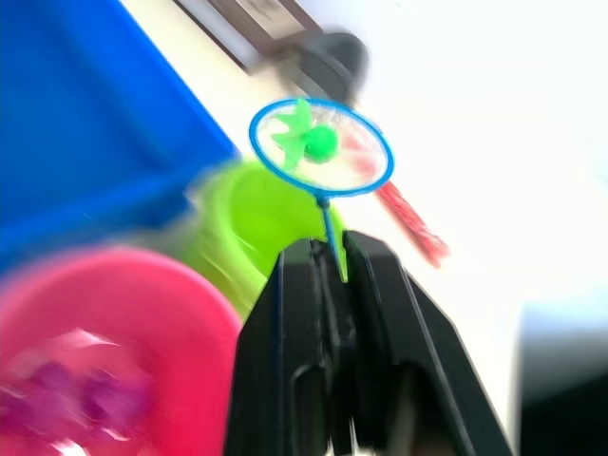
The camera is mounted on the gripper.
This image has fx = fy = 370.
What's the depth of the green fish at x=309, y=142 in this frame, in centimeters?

The depth is 18.0 centimeters.

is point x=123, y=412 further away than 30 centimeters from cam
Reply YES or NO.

NO

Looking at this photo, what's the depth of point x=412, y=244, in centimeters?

Roughly 43.8 centimeters from the viewpoint.

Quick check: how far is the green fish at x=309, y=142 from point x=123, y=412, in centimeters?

About 16.3 centimeters.

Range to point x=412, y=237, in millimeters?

It's about 446 millimeters away.

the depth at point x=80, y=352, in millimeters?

Depth: 184 millimeters.

